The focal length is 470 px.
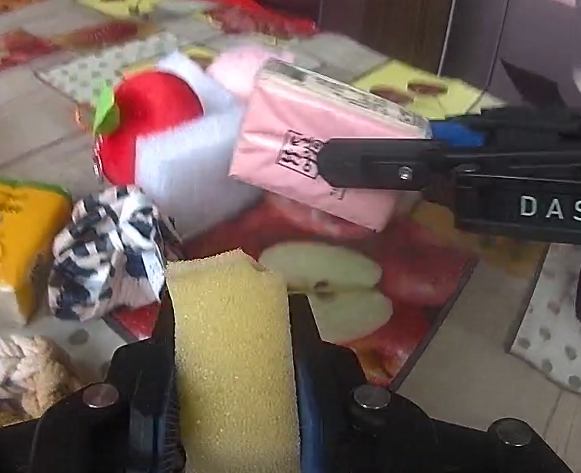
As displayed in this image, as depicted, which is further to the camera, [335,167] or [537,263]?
[537,263]

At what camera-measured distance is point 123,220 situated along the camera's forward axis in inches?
7.22

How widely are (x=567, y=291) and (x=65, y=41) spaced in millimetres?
495

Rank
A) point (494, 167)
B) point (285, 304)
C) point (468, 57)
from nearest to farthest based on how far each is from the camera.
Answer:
1. point (285, 304)
2. point (494, 167)
3. point (468, 57)

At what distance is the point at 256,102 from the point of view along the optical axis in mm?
178

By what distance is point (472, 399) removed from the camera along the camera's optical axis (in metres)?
0.183

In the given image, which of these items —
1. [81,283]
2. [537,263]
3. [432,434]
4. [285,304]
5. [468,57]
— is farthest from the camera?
[468,57]

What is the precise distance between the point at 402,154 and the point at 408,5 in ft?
1.545

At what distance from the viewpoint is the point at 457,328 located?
0.212 m

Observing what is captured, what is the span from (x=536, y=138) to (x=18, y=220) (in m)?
0.227

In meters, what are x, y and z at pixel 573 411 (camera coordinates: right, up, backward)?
(0.131, -0.081, -0.179)

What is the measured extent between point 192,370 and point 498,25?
671 millimetres

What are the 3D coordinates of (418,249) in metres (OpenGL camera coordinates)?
(0.069, -0.008, -0.250)

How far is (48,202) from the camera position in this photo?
0.200m

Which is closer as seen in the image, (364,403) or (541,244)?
(364,403)

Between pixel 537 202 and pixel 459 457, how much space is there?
7.4 centimetres

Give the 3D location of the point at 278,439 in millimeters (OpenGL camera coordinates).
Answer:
(-2, -41, -91)

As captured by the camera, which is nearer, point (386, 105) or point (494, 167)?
point (494, 167)

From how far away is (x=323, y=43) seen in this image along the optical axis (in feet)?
1.543

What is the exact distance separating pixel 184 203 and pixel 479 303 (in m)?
0.153

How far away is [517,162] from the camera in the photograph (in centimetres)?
13.2

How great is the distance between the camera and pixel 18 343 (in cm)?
14.6

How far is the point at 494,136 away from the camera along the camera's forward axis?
0.624ft
